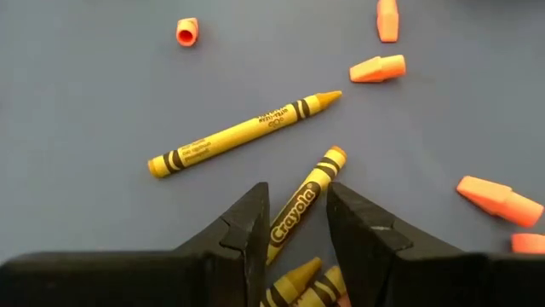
Depth order question: does the orange-yellow crayon located at (300, 207) come after the spot at (370, 121) going away from the camera? no
closer to camera: the spot at (283, 293) or the longer yellow crayon located at (243, 133)? It's the spot at (283, 293).
Who's closer to the camera, the spot at (312, 73) or the spot at (431, 162)? I'd say the spot at (431, 162).
